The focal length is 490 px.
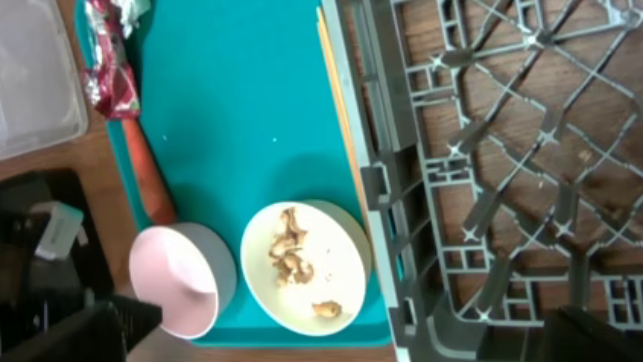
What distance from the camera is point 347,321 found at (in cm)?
42.6

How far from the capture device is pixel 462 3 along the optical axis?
34.6 cm

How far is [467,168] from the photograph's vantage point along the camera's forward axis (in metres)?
0.371

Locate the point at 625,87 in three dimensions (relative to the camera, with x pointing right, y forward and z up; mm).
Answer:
(196, 308, 60)

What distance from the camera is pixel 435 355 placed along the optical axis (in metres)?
0.361

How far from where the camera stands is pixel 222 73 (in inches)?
18.62

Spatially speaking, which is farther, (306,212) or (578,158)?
(306,212)

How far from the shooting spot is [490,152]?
36.6 centimetres

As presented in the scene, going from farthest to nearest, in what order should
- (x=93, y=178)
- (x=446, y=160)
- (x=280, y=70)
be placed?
1. (x=93, y=178)
2. (x=280, y=70)
3. (x=446, y=160)

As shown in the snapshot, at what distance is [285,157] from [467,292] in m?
0.199

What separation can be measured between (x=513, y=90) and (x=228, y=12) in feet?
0.867

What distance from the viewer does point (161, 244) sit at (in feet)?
1.716

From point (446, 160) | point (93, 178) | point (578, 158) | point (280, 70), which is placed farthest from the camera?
point (93, 178)

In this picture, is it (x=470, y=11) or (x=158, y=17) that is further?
(x=158, y=17)

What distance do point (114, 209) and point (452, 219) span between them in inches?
16.26

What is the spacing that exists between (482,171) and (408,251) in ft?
0.285

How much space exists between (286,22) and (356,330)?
0.945 ft

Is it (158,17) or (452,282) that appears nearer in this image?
(452,282)

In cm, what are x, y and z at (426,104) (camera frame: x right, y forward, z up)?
(8.1, 37.6, 5.9)

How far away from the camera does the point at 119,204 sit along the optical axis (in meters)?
0.599

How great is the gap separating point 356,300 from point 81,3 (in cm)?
41.9

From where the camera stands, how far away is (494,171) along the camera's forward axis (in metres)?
0.367

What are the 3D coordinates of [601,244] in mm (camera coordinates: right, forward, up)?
(195, 339, -44)
